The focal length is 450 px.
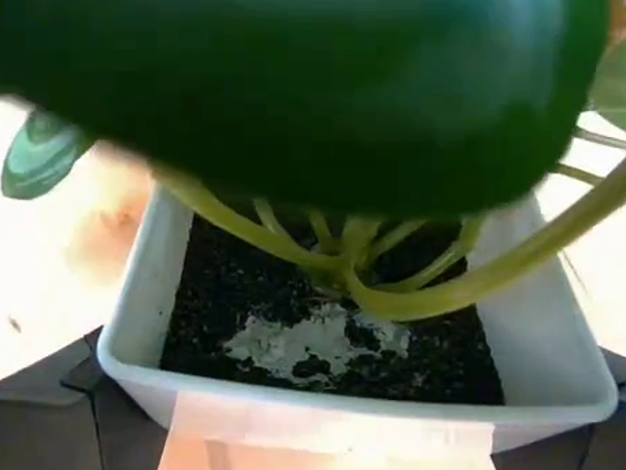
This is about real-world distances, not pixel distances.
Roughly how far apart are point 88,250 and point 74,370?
0.093 m

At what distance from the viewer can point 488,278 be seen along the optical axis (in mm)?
79

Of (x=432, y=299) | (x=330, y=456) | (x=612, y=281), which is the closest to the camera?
(x=432, y=299)

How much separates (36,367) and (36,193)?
11.1 centimetres

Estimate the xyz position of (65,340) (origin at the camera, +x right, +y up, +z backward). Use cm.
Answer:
(-7.5, -3.2, -13.0)

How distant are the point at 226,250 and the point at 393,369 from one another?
0.042m

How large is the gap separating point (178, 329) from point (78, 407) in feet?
0.108

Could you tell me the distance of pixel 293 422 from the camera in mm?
74

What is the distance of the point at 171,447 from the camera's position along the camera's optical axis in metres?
0.121

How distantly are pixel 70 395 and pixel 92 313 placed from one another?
0.088 metres

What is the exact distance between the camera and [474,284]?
8.0 centimetres

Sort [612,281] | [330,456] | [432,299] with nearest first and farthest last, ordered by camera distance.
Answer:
[432,299] < [330,456] < [612,281]

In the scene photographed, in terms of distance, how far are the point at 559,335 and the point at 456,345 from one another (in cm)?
2.4

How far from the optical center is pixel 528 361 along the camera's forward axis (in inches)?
3.04

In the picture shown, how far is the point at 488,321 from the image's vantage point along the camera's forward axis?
8.8 cm

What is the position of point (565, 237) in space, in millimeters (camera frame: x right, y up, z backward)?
(41, 0, -74)

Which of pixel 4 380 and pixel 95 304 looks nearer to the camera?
pixel 4 380

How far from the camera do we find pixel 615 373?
6.8 centimetres

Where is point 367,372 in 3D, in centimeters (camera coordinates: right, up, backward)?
(1.1, -2.7, -9.0)

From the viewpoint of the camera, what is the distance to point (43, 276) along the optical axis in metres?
0.139

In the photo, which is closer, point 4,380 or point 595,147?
point 4,380

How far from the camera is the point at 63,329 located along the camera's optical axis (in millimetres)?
132

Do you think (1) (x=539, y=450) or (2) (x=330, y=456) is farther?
(2) (x=330, y=456)
